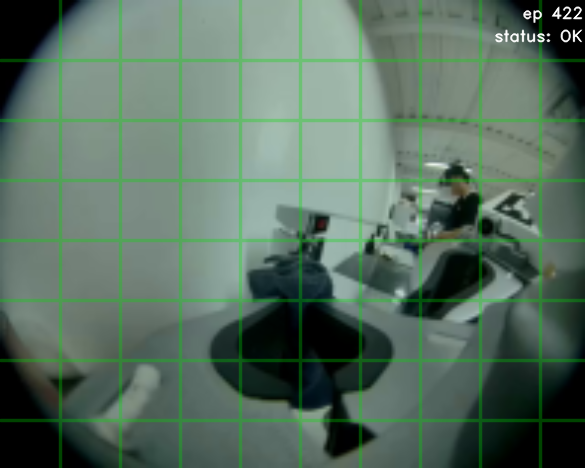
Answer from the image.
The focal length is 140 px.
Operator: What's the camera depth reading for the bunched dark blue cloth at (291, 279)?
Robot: ~10 cm.
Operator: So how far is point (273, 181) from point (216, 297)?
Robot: ~17 cm.
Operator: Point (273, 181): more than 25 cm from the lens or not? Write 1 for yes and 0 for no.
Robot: 0
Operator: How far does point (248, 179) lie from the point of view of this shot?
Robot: ~15 cm.
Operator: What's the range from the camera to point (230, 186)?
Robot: ~14 cm.
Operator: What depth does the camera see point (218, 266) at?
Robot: ~14 cm.
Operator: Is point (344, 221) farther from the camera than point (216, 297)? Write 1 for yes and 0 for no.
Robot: 1
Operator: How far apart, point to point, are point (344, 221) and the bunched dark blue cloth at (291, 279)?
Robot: ~38 cm.
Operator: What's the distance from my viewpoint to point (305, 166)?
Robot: ~23 cm.
